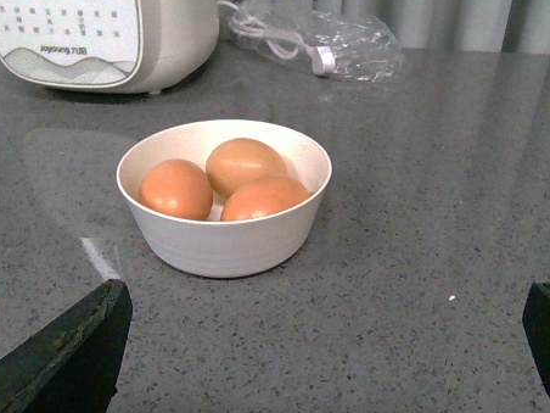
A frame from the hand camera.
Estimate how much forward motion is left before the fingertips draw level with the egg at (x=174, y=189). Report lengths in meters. Around 0.148 meters.
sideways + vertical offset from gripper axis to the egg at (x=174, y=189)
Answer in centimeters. 6.5 centimeters to the left / 6.2 centimeters down.
